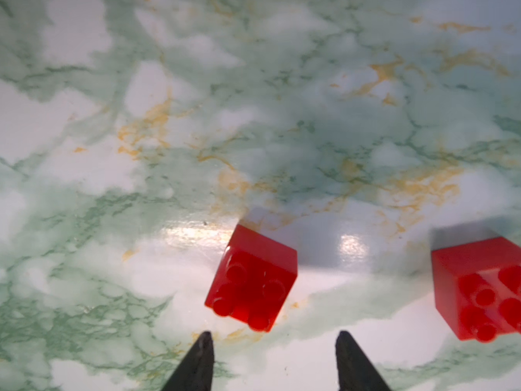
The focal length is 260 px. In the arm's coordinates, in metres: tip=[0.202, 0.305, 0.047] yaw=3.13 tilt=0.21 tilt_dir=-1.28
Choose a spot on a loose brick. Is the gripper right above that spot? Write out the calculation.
Loose brick: at (252, 277)
Going straight down, the gripper lands at: (271, 322)
Error right in the image ~ -0.007 m
Error up in the image ~ 0.017 m
Image right, in the arm's axes = (cos(yaw), sin(yaw)) = (cos(3.13), sin(3.13)) = (-1.000, 0.012)
Image up, in the arm's axes = (-sin(yaw), cos(yaw)) = (-0.012, -1.000)
Move = error right * image right + error up * image up = -0.007 * (-1.000, 0.012) + 0.017 * (-0.012, -1.000) = (0.007, -0.017) m
New position = tip + move = (0.202, 0.305) + (0.007, -0.017) = (0.209, 0.288) m
Length of the move = sqrt(0.007**2 + (-0.017)**2) = 0.018 m
Lined up (within 0.02 m)? 0.018 < 0.02, so yes
